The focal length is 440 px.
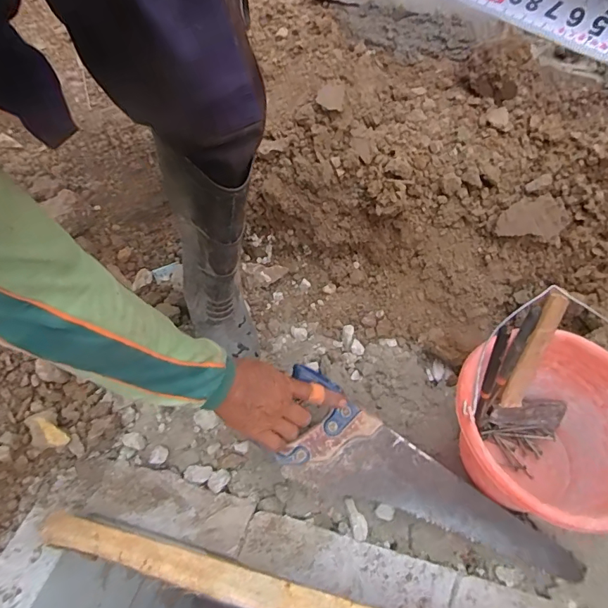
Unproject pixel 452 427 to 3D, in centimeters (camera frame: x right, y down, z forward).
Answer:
(23.2, 19.3, 68.0)

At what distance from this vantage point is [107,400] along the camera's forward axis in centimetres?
68.2

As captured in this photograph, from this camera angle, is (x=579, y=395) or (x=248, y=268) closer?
(x=579, y=395)

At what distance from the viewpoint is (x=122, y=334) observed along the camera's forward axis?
34.8cm

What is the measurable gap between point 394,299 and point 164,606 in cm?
91.7

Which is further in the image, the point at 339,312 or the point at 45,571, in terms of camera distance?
the point at 339,312

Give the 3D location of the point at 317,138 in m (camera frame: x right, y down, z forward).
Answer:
(0.023, -0.281, 0.744)

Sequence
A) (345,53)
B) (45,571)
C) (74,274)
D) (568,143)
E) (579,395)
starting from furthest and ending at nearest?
(345,53), (568,143), (579,395), (45,571), (74,274)

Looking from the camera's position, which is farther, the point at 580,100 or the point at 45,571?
the point at 580,100

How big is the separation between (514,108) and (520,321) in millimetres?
450

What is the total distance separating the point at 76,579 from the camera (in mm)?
609

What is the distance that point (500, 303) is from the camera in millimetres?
749

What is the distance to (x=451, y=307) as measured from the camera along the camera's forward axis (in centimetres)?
75.7

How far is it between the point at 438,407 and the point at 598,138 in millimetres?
542

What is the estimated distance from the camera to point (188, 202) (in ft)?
1.697

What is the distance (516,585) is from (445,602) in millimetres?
100

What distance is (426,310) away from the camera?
30.14 inches

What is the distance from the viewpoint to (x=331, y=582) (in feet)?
1.825

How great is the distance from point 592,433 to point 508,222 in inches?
13.03

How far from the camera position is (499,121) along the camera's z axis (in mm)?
786

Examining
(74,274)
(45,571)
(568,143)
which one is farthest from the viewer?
(568,143)

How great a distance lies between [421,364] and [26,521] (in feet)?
2.035

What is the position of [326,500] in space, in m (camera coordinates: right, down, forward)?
(0.031, 0.279, 0.620)
